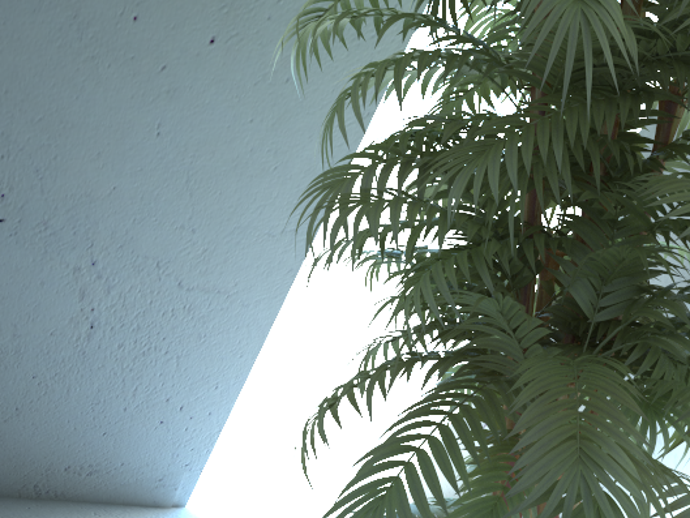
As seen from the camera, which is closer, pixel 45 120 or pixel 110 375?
pixel 45 120

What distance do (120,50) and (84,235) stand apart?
1.64 feet

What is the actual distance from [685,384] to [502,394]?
0.24 metres

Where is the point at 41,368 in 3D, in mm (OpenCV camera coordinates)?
(-752, 270, 2912)

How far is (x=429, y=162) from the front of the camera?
149 centimetres

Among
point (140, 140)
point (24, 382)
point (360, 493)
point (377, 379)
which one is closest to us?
point (360, 493)

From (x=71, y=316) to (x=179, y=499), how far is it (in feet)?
2.69

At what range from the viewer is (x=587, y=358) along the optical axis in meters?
1.39

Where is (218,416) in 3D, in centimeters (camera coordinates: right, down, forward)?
(-34, 43, 317)

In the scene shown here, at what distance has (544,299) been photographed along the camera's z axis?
5.55 feet

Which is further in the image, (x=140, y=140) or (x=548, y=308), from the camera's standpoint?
(x=140, y=140)

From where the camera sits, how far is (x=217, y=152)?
2.56 metres

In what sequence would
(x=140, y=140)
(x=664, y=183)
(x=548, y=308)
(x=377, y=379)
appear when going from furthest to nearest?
(x=140, y=140)
(x=377, y=379)
(x=548, y=308)
(x=664, y=183)

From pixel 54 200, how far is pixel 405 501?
1.44 m

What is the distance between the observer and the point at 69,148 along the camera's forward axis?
248cm

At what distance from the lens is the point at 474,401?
1519mm

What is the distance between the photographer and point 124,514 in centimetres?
325

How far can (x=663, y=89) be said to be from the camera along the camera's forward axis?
1.60 metres

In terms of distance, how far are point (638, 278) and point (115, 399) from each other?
1.84m

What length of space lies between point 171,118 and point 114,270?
45cm

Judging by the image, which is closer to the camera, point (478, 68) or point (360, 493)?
point (360, 493)

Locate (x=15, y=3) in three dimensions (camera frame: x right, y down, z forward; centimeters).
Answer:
(-63, -49, 222)

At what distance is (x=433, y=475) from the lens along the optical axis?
1.40m
